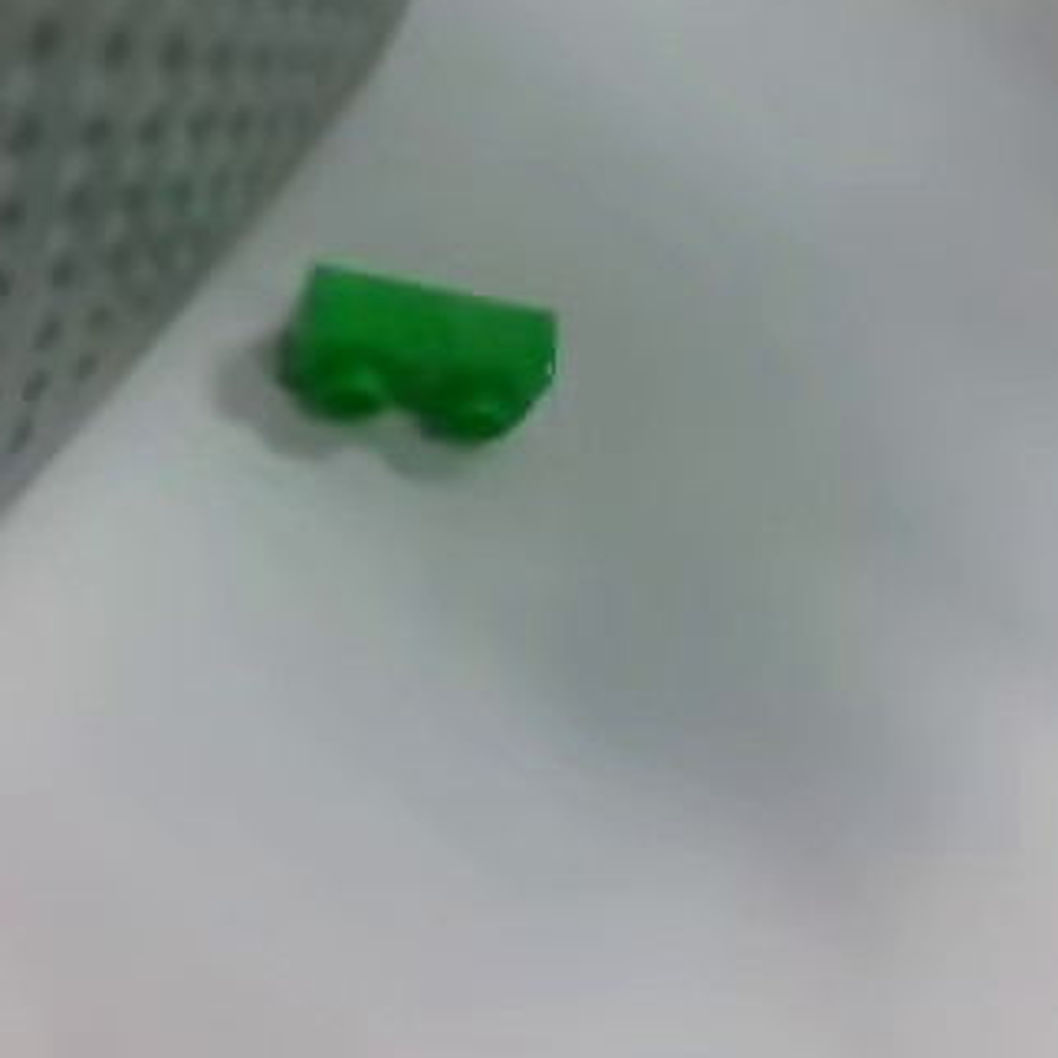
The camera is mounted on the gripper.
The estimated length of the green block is 32mm.
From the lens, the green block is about 238mm away.
